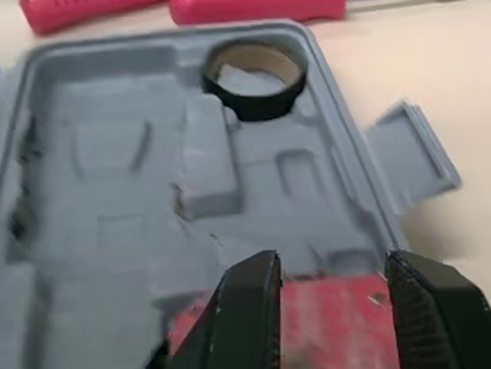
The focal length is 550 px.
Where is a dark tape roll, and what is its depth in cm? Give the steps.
Location: (252, 57)
Edges: (201, 77), (305, 84)
Span in the image = √((305 - 201)² + (84 - 77)²) = 104 px
Real span ≈ 4.2 cm
Depth = focal length · real span / span in the image = 550 · 4.2 / 104 = 22.2 cm
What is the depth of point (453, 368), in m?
0.07
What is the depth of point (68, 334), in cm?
15.5
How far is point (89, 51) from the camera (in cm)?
22.9
